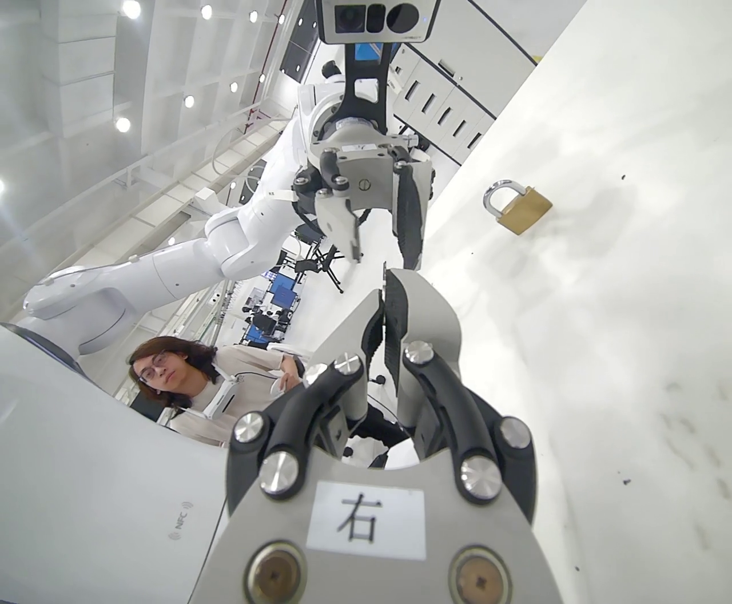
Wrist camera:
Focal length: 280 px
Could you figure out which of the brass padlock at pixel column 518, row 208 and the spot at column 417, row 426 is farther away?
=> the brass padlock at pixel column 518, row 208
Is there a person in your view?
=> Yes, a person with glasses is visible at the lower left.
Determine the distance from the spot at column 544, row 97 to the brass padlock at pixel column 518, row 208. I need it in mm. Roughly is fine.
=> 199 millimetres
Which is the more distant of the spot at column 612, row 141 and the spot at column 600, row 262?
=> the spot at column 612, row 141
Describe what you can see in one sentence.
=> My gripper is in the foreground beside a pale surface with a padlock on it, while another white robot arm, a person with glasses and a bright room with ceiling lights are visible beyond.
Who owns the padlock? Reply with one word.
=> Unknown
